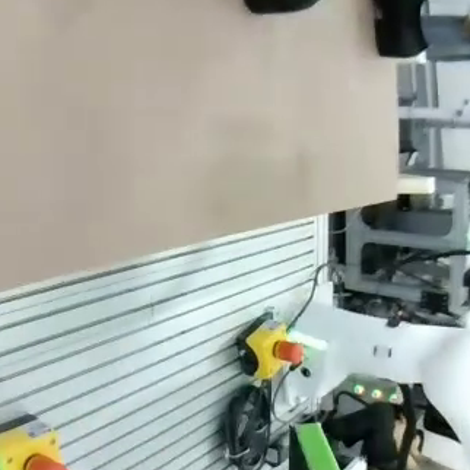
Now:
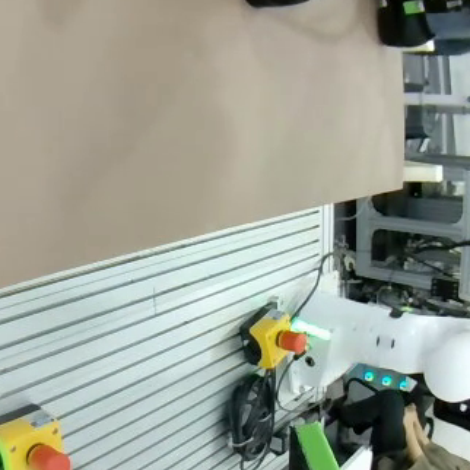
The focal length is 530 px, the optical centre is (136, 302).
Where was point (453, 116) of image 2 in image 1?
[441, 129]
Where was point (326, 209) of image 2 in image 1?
[320, 219]
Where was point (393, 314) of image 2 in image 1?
[390, 324]
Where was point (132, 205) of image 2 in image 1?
[133, 209]
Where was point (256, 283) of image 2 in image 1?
[252, 293]
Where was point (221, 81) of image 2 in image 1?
[221, 87]
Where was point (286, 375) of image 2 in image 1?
[282, 386]
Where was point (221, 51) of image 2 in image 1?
[222, 58]
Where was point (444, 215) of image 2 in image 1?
[433, 228]
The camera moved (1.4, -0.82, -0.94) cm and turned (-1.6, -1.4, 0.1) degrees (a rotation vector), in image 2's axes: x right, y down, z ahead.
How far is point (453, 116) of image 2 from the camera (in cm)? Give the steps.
Match in image 1: (441, 129)
Lens distortion: too large to triangulate
Estimated depth ≈ 344.4 cm
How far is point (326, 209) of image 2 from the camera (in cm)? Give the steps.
Match in image 1: (320, 219)
Lens distortion: too large to triangulate
Estimated depth ≈ 104.3 cm
